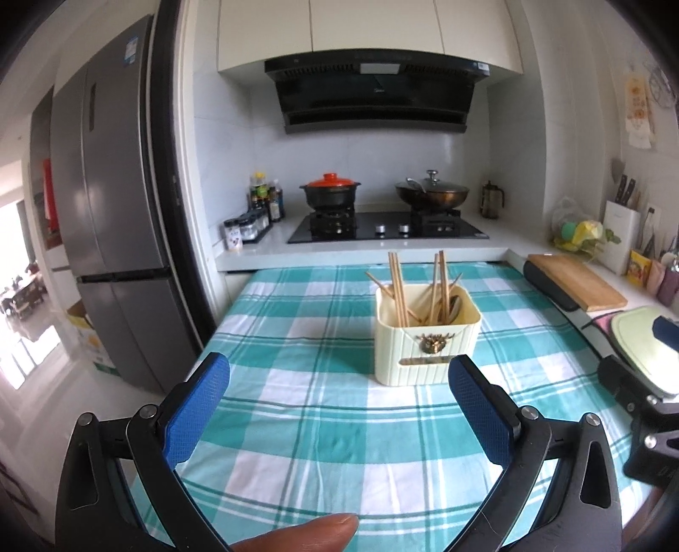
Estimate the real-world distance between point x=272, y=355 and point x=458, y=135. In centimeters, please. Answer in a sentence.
The real-world distance between point x=272, y=355 and point x=458, y=135 is approximately 133.7 cm.
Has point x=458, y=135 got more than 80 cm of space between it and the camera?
yep
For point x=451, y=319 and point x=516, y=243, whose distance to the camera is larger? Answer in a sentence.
When point x=451, y=319 and point x=516, y=243 are compared by camera distance, the farther is point x=516, y=243.
